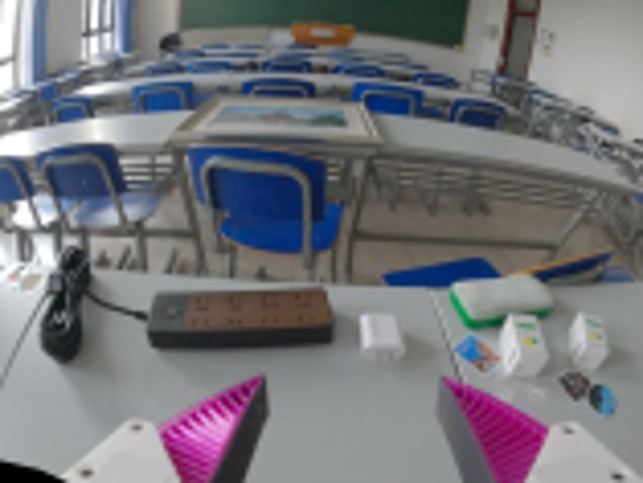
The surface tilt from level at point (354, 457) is 0 deg.
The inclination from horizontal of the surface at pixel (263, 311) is 2 deg.
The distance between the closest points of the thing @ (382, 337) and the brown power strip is 3.7 centimeters.
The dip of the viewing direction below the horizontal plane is 35 deg.
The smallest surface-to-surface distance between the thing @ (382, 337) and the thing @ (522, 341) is 13.3 centimeters.
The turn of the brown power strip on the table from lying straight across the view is 8 deg.
